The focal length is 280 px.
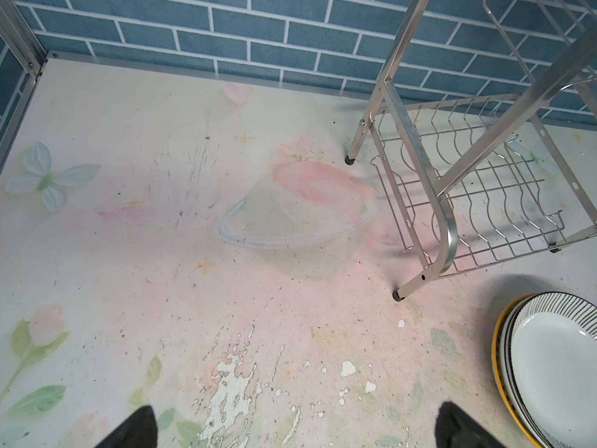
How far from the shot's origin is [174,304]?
358 mm

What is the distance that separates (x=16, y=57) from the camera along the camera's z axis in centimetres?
47.5

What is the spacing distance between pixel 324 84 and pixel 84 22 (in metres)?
0.408

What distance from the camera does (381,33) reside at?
0.500 metres

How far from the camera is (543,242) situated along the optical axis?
0.491m

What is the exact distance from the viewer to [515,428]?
0.362m

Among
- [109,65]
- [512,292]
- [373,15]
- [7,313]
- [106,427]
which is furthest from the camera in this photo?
[109,65]

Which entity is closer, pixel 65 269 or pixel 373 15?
pixel 65 269

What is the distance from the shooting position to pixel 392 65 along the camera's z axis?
0.359 meters

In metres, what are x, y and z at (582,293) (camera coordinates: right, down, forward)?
(0.466, 0.108, 0.463)

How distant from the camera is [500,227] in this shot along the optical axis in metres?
0.489

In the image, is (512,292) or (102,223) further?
(512,292)

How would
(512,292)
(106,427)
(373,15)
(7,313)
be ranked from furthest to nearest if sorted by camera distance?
(373,15)
(512,292)
(7,313)
(106,427)

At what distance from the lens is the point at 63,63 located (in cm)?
49.6

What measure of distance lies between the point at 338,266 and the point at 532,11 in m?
0.489

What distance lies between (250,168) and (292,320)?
0.752 ft

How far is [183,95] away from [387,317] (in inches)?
18.62

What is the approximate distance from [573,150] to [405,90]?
364mm

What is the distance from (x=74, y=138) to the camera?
17.19 inches

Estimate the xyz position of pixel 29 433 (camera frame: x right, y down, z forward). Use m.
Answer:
(-0.285, 0.207, 0.284)

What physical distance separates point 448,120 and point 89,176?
630 millimetres

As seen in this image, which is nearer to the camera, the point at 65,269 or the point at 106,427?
the point at 106,427

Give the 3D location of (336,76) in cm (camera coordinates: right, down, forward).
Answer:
(7.1, -25.8, 56.3)
